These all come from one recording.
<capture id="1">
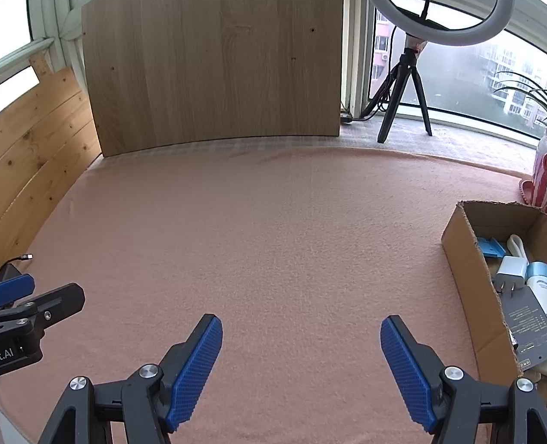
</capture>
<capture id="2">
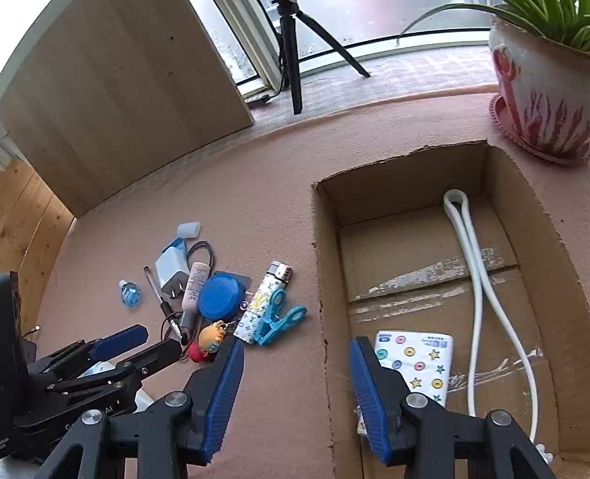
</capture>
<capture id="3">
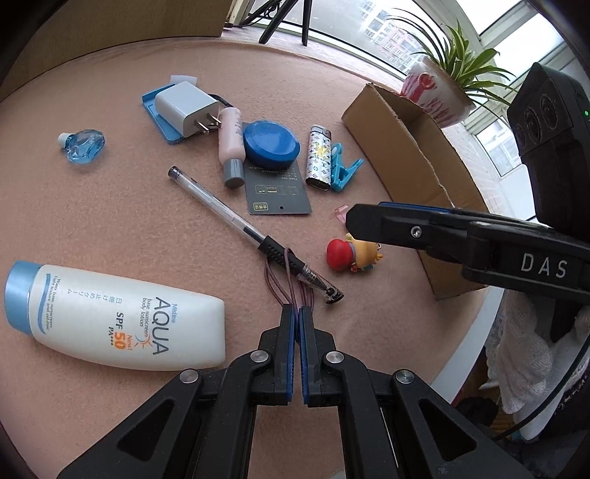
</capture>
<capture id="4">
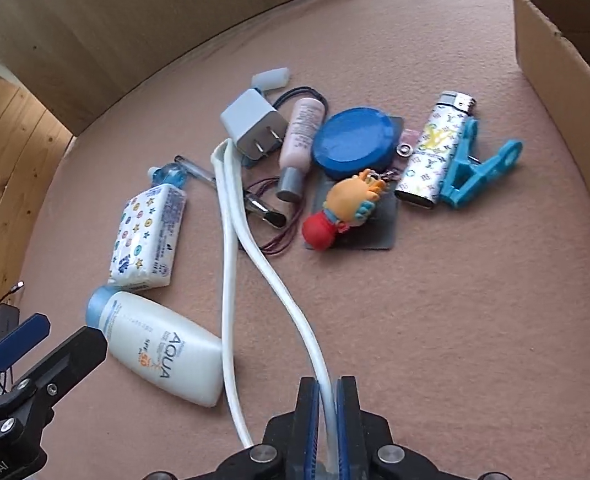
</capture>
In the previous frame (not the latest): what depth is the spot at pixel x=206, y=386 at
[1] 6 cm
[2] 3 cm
1
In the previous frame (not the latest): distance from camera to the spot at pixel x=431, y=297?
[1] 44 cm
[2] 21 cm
2
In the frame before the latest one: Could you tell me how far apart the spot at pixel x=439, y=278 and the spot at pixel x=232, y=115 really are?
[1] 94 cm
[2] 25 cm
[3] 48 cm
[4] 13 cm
2
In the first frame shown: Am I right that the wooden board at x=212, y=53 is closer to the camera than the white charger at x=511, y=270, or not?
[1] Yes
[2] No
2
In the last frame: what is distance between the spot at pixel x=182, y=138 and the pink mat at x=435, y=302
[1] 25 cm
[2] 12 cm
1
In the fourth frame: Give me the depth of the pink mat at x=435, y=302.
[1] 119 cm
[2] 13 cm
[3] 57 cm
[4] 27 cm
2
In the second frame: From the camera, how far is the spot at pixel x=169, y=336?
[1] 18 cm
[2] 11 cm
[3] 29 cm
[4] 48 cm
3
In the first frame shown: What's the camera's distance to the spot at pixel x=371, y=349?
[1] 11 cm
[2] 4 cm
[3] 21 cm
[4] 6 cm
3
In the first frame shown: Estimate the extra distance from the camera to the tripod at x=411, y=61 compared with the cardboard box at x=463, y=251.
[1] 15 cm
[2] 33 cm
1
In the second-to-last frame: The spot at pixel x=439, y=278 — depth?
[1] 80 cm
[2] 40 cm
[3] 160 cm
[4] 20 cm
4
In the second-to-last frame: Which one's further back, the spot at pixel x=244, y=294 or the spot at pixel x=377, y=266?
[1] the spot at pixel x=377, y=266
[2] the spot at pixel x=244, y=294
1
